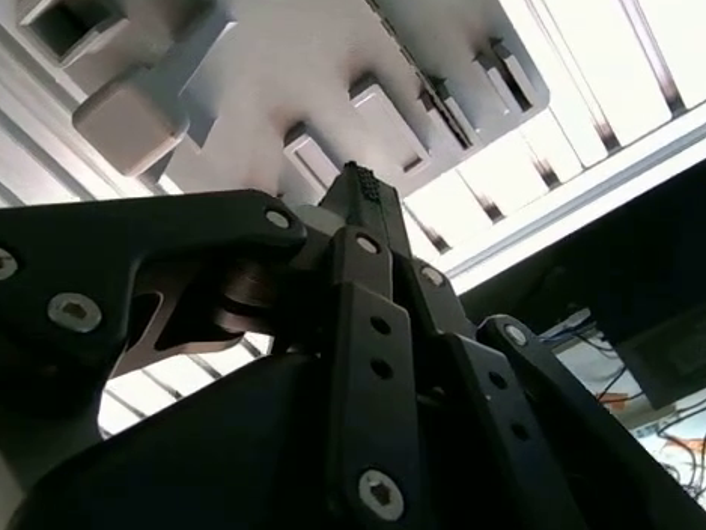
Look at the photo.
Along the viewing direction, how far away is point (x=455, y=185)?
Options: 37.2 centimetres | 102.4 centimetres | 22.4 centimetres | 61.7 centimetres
37.2 centimetres
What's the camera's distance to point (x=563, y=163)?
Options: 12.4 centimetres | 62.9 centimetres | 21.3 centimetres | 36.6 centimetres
36.6 centimetres
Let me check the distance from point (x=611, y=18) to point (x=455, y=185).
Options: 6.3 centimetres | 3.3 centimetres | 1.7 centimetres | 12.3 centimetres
12.3 centimetres
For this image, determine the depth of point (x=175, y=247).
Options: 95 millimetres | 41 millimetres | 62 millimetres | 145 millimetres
95 millimetres
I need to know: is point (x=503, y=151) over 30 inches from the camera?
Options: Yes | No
No
